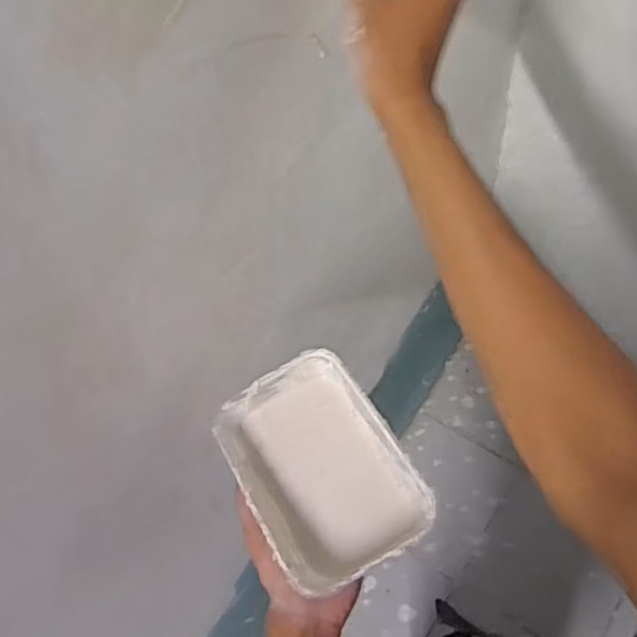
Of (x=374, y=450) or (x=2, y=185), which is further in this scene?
(x=374, y=450)

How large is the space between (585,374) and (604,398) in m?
0.016

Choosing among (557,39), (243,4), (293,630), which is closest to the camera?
(243,4)

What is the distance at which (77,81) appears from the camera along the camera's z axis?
0.331 m

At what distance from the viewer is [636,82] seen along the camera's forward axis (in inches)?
33.20

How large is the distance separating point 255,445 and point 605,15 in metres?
0.653

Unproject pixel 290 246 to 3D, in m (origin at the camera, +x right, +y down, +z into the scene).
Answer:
(-0.027, -0.068, 0.626)

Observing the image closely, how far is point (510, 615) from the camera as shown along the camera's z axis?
4.676 ft

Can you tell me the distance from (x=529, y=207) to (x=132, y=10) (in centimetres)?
103.0

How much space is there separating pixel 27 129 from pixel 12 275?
78 mm

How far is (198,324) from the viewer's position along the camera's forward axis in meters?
0.537

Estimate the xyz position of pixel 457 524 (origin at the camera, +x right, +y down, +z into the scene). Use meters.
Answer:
(0.320, 0.475, 1.519)

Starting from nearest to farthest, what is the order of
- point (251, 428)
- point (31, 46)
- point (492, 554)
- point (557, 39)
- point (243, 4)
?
point (31, 46) < point (243, 4) < point (251, 428) < point (557, 39) < point (492, 554)

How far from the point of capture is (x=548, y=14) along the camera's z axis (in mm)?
814

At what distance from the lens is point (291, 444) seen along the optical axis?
1.788 feet

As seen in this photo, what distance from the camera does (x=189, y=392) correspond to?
0.579 meters

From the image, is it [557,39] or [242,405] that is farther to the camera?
[557,39]

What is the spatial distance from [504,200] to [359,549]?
2.997ft

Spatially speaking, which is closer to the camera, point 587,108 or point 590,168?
point 587,108

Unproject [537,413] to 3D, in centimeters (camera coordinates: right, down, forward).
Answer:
(12.9, 5.6, 38.9)

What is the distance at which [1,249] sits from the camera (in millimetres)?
334

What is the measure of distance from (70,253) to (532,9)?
696mm

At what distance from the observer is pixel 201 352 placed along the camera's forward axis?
1.852 feet
